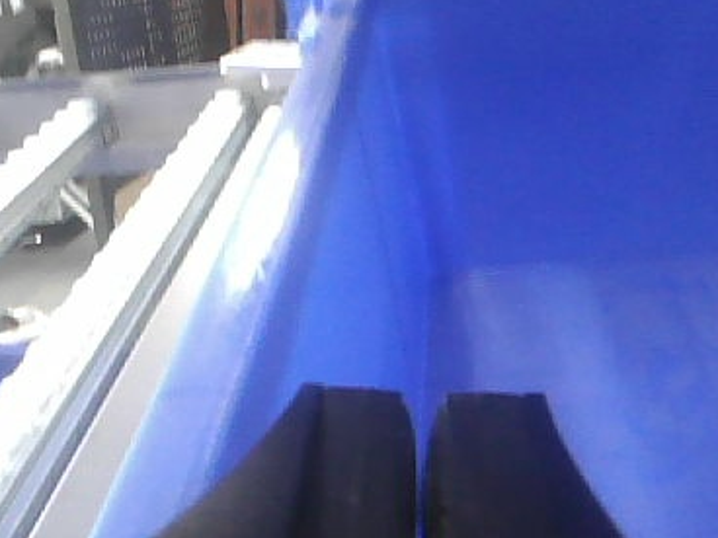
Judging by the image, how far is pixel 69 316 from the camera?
22.95 inches

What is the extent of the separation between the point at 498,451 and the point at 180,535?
0.110 feet

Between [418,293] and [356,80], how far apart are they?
128mm

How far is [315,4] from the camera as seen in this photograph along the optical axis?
0.494 meters

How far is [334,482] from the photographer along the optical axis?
0.097m

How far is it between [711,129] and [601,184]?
0.189 ft

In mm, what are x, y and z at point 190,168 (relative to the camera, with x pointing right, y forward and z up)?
(-137, 785, 82)

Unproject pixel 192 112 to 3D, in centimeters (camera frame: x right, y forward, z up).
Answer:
(-16.2, 93.5, 15.3)

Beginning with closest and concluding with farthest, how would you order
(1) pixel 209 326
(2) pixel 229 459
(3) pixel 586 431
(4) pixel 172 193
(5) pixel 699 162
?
(2) pixel 229 459, (1) pixel 209 326, (3) pixel 586 431, (5) pixel 699 162, (4) pixel 172 193

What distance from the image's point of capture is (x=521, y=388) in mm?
421

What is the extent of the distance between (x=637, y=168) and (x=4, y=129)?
0.694 metres

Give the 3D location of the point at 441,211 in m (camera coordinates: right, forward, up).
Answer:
(0.042, 0.490, 0.030)

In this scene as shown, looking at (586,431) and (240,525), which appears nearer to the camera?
(240,525)

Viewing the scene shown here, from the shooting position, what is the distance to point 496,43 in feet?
1.468

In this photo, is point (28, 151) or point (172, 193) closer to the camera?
point (172, 193)

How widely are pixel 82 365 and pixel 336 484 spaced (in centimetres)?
46.7

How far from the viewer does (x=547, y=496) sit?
0.093 metres

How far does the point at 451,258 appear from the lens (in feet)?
1.649

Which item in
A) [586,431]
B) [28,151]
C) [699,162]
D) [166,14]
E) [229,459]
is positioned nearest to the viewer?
[229,459]

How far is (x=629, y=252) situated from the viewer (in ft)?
1.618

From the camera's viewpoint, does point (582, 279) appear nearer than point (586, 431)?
No

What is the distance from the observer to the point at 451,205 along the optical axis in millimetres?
489

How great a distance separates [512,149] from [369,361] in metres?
0.185
